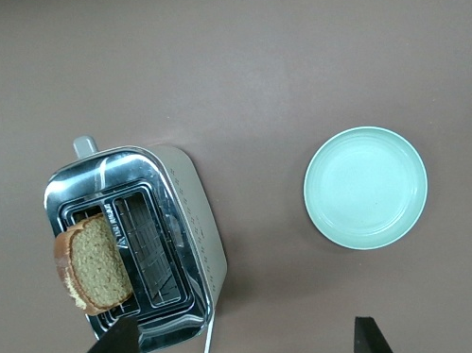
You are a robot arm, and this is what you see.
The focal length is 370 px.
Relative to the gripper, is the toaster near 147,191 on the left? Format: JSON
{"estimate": true}
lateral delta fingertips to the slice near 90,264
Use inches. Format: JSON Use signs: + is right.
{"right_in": -7.5}
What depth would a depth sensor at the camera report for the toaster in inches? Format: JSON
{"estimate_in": 16.6}
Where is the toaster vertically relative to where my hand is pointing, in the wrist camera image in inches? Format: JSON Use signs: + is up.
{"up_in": 1.3}
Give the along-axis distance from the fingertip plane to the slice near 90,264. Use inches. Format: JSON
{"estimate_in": 9.3}
